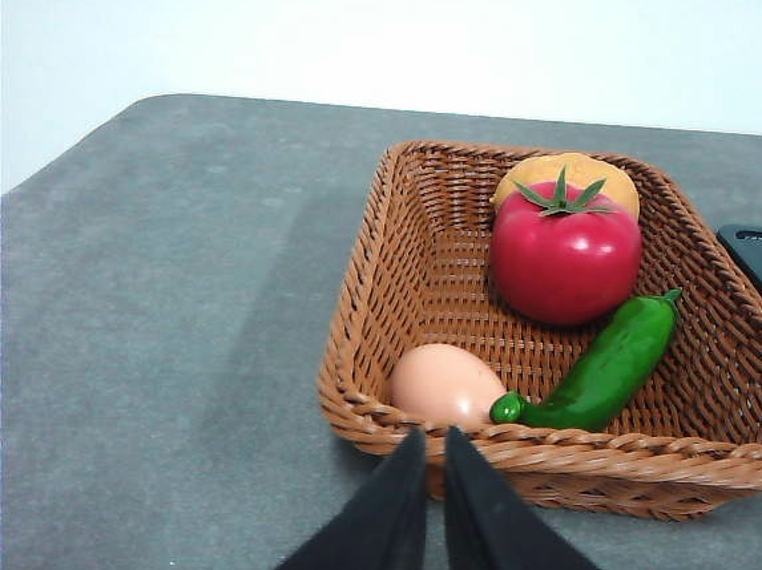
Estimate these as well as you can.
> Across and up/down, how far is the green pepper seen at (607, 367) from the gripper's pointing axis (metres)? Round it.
0.08 m to the right, 0.05 m down
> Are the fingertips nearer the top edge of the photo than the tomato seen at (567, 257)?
no
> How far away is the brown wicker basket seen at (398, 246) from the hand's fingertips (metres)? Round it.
~0.22 m
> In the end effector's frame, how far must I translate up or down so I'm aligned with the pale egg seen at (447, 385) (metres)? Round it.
0.05 m down
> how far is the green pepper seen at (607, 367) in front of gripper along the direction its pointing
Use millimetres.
~143 mm
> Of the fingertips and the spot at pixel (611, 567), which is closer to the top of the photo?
the fingertips
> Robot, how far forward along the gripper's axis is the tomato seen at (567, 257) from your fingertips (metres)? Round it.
~0.19 m
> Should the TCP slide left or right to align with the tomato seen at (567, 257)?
right
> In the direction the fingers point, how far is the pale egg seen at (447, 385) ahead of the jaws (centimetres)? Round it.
~11 cm
